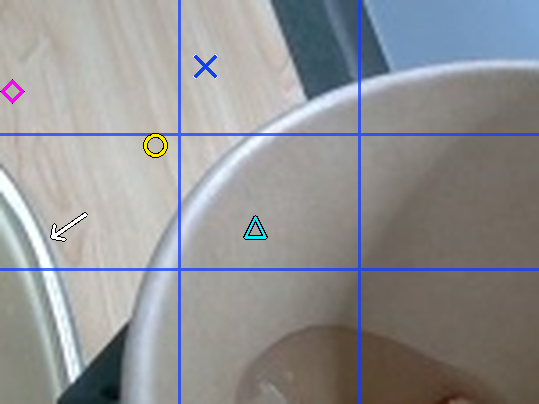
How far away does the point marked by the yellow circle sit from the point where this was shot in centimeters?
40.6 cm
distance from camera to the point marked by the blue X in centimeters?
46.1 cm
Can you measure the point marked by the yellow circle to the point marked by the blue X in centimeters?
7.6 cm
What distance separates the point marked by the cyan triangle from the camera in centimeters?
9.0 cm
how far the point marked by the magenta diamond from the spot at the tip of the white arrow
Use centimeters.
7.0 cm
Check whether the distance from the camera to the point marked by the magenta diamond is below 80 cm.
Yes
